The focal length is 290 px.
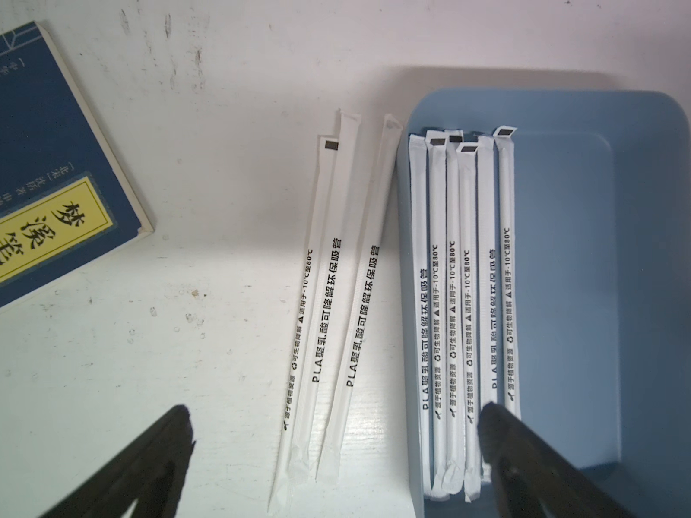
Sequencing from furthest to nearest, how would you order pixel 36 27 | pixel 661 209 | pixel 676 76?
pixel 676 76
pixel 661 209
pixel 36 27

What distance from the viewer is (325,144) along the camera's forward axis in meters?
0.19

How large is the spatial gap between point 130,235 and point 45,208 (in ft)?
0.16

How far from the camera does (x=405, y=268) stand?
19.5 centimetres

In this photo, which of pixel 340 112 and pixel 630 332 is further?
pixel 630 332

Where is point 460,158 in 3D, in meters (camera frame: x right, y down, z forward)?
(0.079, -0.065, 0.200)

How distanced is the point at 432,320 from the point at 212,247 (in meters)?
0.15

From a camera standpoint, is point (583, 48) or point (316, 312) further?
point (583, 48)

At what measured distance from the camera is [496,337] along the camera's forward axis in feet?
0.69

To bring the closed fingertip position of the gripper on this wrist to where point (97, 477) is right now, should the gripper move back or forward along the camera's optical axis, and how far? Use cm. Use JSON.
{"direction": "back", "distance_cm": 3.4}

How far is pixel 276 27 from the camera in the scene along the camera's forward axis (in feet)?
0.62

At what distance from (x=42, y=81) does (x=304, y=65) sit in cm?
15.3

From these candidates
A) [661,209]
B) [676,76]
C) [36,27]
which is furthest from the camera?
[676,76]

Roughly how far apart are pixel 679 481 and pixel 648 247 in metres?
0.15

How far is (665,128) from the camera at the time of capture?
0.19 meters

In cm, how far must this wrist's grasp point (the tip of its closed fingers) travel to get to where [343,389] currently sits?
10.9

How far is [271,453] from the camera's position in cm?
19.5

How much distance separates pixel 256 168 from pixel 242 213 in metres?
0.03

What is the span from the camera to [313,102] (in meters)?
0.19

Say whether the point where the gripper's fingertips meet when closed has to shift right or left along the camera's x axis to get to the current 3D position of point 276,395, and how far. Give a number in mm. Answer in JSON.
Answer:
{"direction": "left", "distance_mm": 45}

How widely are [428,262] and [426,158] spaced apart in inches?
2.67

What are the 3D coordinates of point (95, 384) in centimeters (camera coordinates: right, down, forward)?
(-15.5, 7.3, 18.0)

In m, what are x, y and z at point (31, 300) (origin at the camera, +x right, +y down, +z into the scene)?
(-0.190, 0.023, 0.174)

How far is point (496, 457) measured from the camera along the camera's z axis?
90mm

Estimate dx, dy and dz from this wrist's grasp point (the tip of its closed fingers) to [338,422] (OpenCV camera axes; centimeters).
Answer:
(-0.4, 5.5, 10.4)

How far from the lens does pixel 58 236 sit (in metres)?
0.17
